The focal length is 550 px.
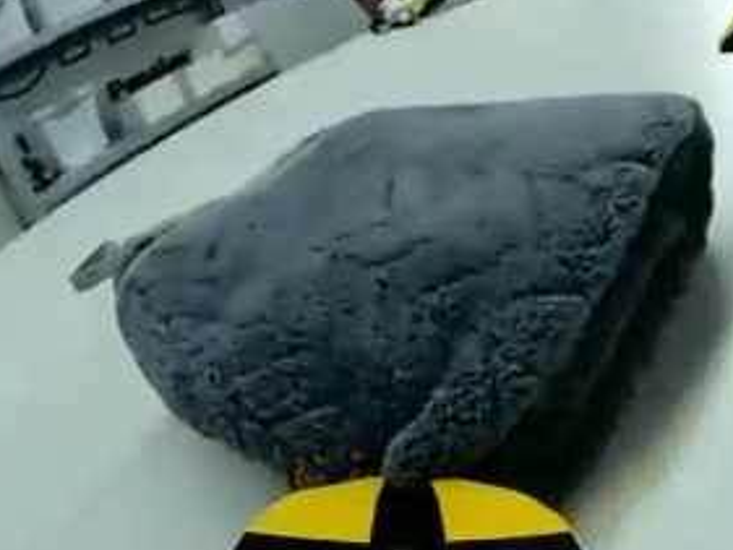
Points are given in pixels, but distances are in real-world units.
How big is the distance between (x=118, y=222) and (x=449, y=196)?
0.549 metres

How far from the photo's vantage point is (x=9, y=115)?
6.997 ft

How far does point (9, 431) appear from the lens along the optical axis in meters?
0.275

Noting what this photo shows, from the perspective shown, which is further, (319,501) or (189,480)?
(189,480)

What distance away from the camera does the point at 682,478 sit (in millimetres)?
118

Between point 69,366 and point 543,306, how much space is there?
0.308m

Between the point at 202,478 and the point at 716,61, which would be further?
the point at 716,61

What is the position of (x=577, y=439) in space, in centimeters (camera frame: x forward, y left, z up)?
(14.5, -5.9, -4.8)

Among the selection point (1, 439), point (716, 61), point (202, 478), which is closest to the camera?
point (202, 478)

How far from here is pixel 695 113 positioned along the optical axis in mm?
157

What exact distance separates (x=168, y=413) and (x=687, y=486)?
20.8 centimetres

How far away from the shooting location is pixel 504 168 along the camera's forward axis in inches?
6.21

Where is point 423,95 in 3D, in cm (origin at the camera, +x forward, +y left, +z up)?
(55.2, -5.9, 18.6)

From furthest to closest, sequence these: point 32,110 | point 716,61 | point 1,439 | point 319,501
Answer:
point 32,110 > point 716,61 > point 1,439 > point 319,501

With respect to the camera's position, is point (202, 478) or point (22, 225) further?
point (22, 225)

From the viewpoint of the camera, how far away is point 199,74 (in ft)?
7.489

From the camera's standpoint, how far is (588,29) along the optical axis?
0.569 metres

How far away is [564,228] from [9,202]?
2712mm

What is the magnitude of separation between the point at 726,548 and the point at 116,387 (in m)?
0.280

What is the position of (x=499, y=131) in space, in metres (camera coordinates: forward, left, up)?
(0.173, -0.043, 0.047)

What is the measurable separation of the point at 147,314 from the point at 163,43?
9.704 feet

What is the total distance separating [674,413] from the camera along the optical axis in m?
0.136

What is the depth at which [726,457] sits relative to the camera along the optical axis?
11.6 cm
